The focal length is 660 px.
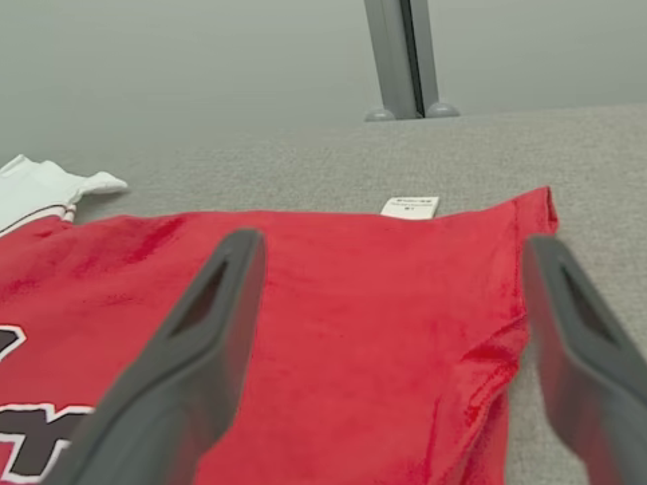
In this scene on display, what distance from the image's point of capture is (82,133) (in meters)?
0.864

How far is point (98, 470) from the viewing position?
0.224ft

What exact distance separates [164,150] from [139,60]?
36.3 cm

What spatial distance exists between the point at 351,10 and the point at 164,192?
1.220 feet

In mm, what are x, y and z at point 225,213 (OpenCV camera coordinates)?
(-47, -14, 323)

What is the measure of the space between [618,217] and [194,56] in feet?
1.915

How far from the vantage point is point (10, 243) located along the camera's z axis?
13.95 inches

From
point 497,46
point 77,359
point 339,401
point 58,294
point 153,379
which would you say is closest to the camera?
point 153,379

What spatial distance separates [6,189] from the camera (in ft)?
1.425

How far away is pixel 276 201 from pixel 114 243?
8.5 centimetres

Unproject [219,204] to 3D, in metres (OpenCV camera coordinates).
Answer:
(-0.058, -0.022, 0.372)

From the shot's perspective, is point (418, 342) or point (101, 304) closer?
point (418, 342)

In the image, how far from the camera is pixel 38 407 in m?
0.257

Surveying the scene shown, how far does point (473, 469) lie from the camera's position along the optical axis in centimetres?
18.4

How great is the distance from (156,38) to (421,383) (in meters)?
0.646

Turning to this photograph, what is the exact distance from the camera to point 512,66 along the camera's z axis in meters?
0.671

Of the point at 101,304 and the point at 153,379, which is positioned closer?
the point at 153,379

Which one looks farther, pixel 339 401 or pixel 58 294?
pixel 58 294

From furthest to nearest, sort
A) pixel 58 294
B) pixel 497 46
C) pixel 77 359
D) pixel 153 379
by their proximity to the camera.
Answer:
pixel 497 46 > pixel 58 294 > pixel 77 359 > pixel 153 379

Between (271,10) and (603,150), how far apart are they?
0.460 metres

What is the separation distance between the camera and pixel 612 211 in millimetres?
291

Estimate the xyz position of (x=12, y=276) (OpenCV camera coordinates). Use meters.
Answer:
(-0.145, 0.015, 0.324)

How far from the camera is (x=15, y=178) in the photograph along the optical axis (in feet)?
1.489
